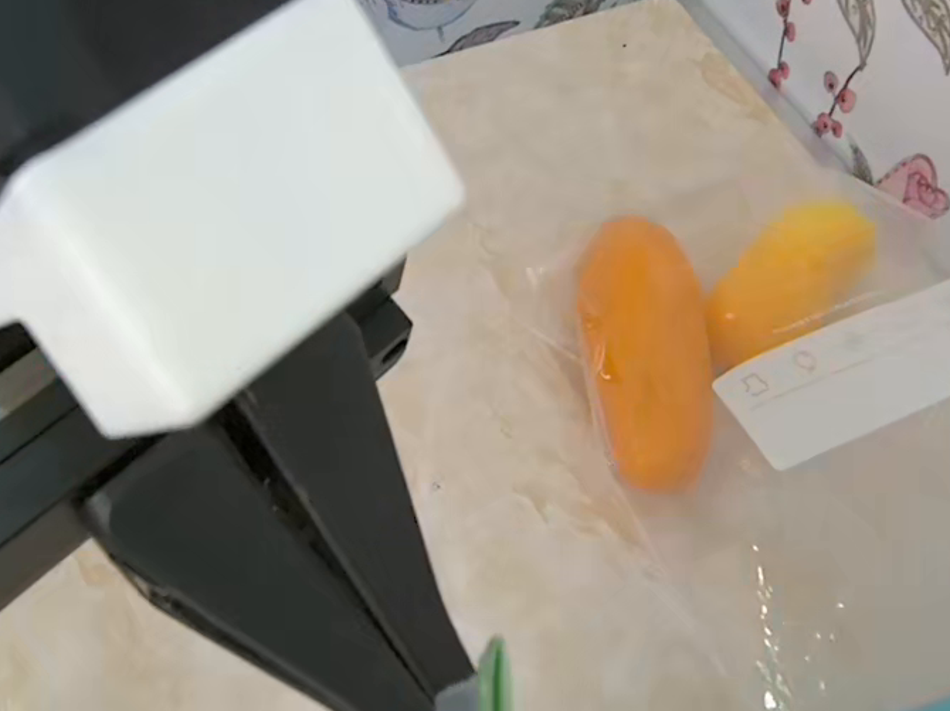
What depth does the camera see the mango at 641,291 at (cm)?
50 cm
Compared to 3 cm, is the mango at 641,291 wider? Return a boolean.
True
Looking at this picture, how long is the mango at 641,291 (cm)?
14 cm
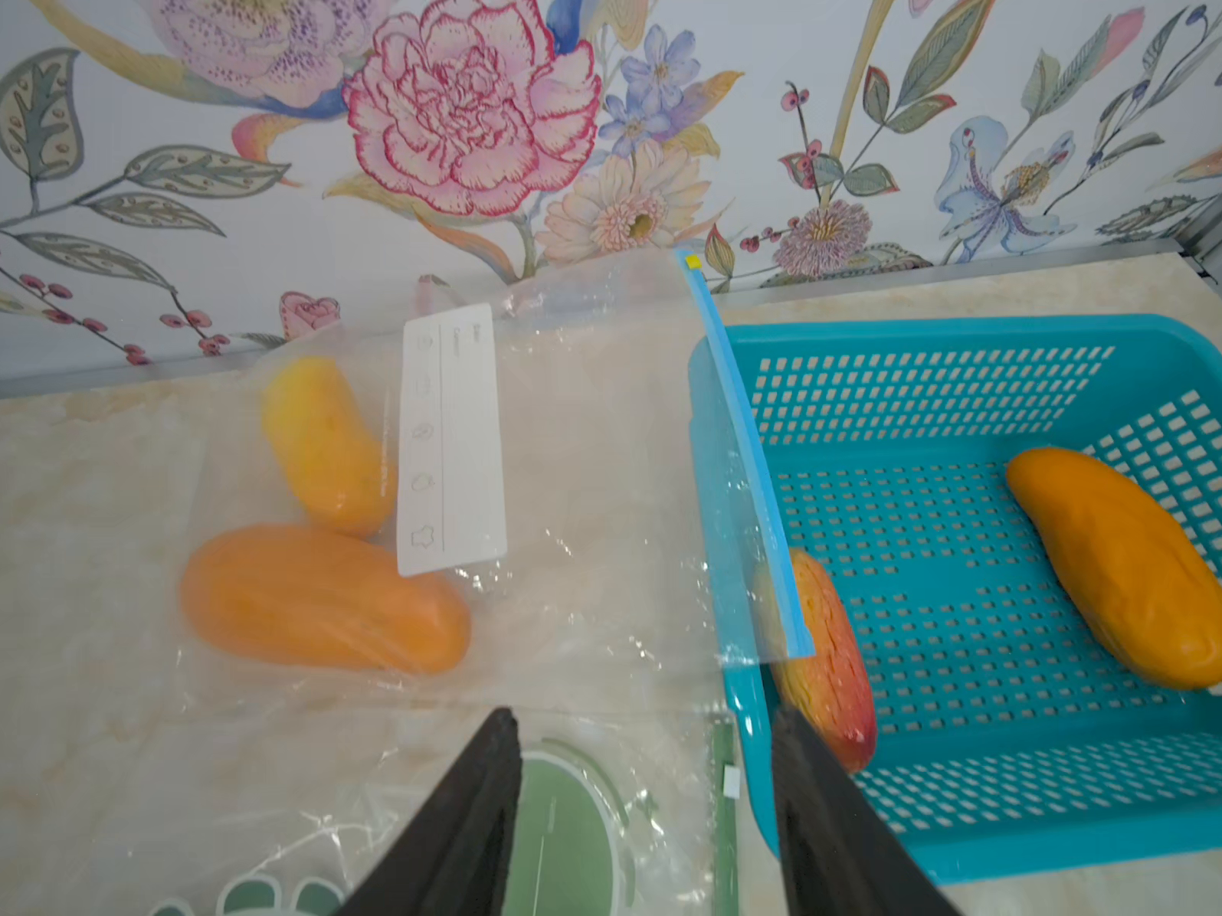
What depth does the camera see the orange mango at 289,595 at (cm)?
26 cm
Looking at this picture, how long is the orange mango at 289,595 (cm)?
14 cm
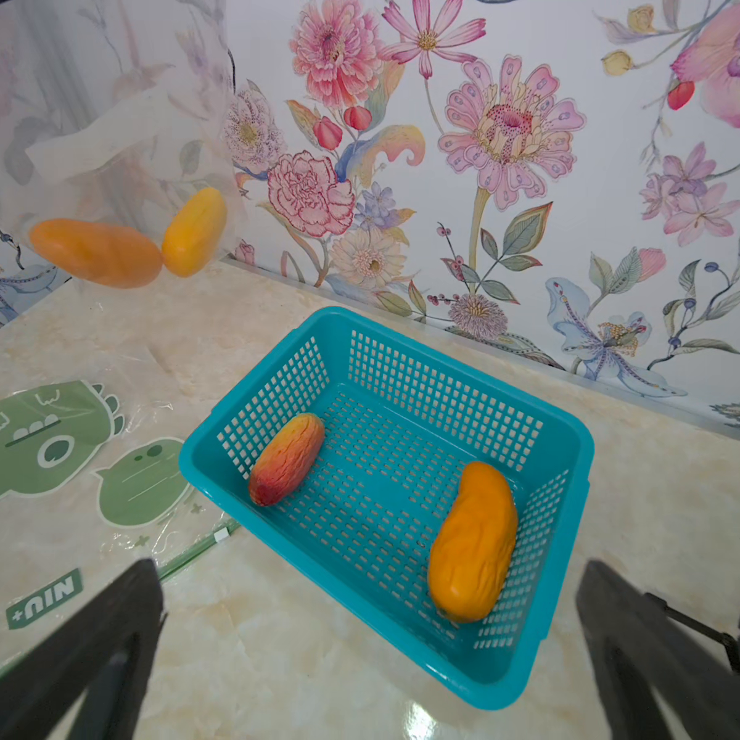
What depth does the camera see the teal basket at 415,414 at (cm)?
54 cm
